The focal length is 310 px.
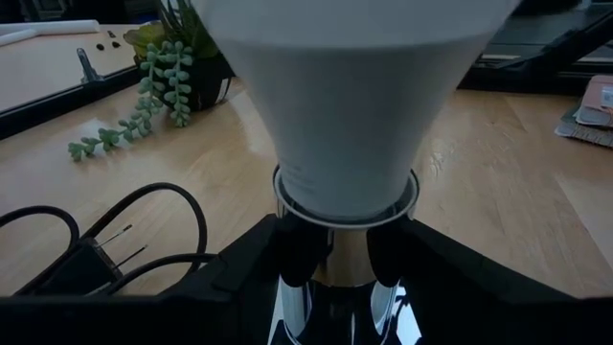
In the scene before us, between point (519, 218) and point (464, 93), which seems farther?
point (464, 93)

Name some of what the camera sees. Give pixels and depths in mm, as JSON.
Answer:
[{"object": "lightbulb", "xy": [354, 96], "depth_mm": 53}]

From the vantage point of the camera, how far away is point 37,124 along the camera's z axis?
13.02 inches

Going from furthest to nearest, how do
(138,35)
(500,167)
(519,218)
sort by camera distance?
(138,35) > (500,167) > (519,218)

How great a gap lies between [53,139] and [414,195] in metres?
0.356

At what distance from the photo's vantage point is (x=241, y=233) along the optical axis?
0.191 meters

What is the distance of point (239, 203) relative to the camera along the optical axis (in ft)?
0.699

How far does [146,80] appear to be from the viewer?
29.1cm

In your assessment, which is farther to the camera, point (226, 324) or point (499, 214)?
point (499, 214)

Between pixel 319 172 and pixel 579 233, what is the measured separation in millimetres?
182

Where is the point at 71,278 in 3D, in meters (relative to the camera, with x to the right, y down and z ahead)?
(-0.128, 0.056, 0.165)

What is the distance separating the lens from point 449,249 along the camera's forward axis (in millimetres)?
78

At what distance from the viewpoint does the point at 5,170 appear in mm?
258

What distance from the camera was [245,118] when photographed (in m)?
0.325

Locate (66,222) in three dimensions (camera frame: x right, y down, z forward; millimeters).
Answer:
(-159, 32, 202)

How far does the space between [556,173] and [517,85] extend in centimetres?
16.2

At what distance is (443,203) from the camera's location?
0.196 m

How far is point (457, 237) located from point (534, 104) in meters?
0.230
